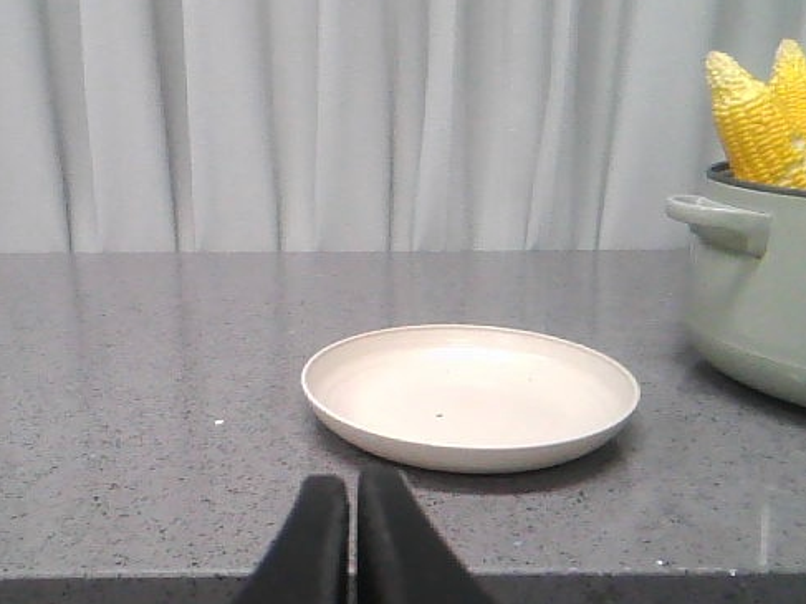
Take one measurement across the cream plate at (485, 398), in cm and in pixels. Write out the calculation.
True span ≈ 18.4 cm
Opposite edges: (308, 398), (638, 398)
Span in pixels = 638 − 308 = 330 px
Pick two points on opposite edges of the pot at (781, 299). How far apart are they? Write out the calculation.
True span ≈ 12.0 cm
Opposite edges: (781, 189), (781, 397)
Span in pixels = 397 − 189 = 208 px
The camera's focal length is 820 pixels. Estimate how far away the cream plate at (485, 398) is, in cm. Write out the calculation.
Distance = focal length × true span ÷ span in pixels = 820 × 18.4 ÷ 330 = 45.7 cm
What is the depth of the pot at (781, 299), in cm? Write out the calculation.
Distance = focal length × true span ÷ span in pixels = 820 × 12.0 ÷ 208 = 47.3 cm
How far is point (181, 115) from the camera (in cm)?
91.6
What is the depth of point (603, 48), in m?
0.890
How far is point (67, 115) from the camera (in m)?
0.925
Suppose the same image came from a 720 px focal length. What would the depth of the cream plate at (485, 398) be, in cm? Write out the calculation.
Distance = focal length × true span ÷ span in pixels = 720 × 18.4 ÷ 330 = 40.1 cm
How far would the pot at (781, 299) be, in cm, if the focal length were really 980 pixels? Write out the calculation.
Distance = focal length × true span ÷ span in pixels = 980 × 12.0 ÷ 208 = 56.5 cm
